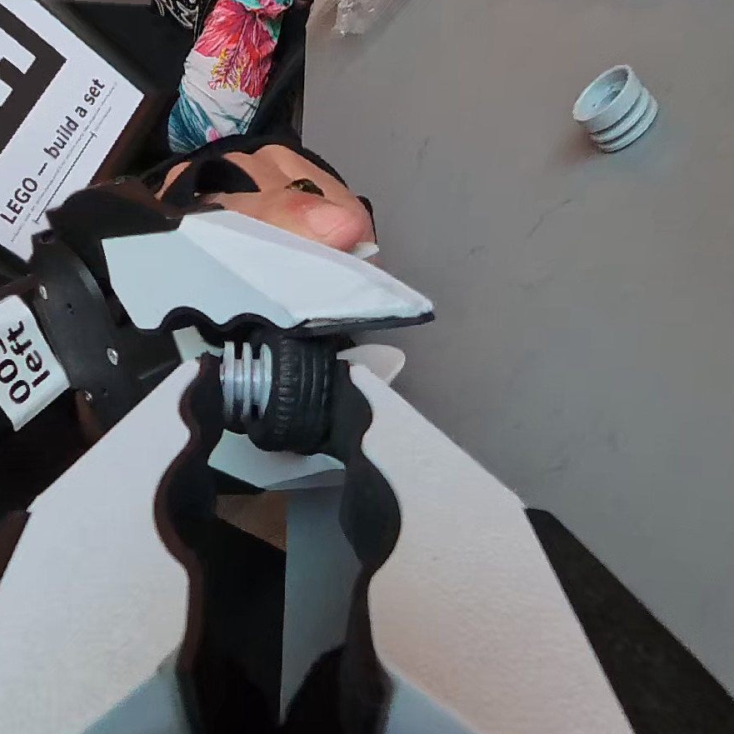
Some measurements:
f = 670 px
lens-to-pixel x=22, y=150 distance (m): 0.54
distance between pixel x=561, y=257 and pixel x=22, y=150 (m): 0.49
pixel x=118, y=545 / pixel x=208, y=237 distance (m): 0.09
